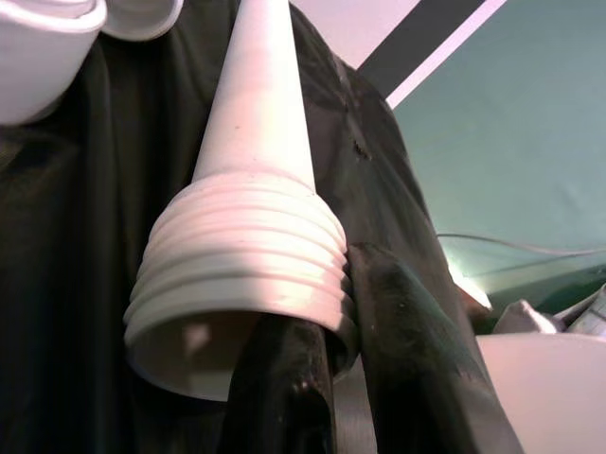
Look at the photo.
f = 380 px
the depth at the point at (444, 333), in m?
0.062 m.
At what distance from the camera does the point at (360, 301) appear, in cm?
7.3 cm.
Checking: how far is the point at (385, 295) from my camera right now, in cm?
6.9 cm.
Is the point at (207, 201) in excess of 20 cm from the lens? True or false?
False.
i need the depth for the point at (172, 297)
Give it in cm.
6.8 cm.
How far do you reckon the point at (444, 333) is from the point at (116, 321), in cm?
7.0 cm.
